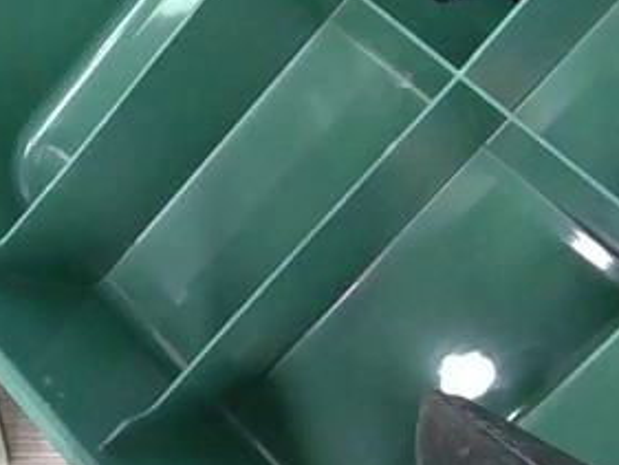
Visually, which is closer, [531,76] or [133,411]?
[133,411]

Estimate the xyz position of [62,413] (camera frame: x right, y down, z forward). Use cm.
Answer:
(-5.6, 4.1, 20.9)

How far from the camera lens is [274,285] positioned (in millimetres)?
221

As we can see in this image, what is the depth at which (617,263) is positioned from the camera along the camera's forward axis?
265 mm

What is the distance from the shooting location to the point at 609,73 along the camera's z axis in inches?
10.72

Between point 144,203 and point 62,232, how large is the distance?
3.3 centimetres

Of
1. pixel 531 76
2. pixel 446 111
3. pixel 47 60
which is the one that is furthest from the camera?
pixel 47 60

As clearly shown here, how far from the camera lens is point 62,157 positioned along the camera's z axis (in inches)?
12.10

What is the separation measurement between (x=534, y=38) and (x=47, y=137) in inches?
6.21

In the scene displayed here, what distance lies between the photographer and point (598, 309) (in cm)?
26.5

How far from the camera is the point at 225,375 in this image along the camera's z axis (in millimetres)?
249

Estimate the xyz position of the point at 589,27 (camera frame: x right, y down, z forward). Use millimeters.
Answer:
(73, -54, 273)

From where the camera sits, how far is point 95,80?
1.014ft

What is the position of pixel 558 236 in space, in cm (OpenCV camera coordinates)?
(6.5, 0.2, 27.0)

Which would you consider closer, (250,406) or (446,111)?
(446,111)

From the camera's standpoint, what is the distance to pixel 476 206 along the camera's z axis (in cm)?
27.6

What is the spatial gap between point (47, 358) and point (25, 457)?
0.090 meters

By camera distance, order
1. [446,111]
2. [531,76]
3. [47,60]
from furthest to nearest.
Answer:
[47,60] → [531,76] → [446,111]

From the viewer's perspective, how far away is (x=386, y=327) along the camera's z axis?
0.909 ft

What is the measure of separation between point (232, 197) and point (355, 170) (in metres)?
0.038

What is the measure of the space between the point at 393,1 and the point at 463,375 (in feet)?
0.359

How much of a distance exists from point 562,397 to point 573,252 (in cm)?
3.9
